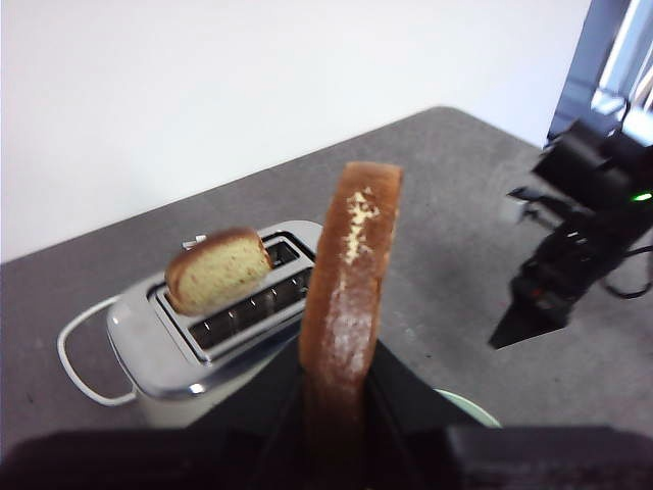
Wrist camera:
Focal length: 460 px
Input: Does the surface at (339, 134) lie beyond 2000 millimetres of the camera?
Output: no
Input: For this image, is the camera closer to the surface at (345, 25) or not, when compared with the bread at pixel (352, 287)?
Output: no
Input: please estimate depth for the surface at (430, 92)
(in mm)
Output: 1136 millimetres
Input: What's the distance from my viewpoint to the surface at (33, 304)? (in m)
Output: 0.682 metres
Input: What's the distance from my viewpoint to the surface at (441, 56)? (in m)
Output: 1.089 metres
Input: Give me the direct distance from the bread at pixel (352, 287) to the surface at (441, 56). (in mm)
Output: 1117 millimetres
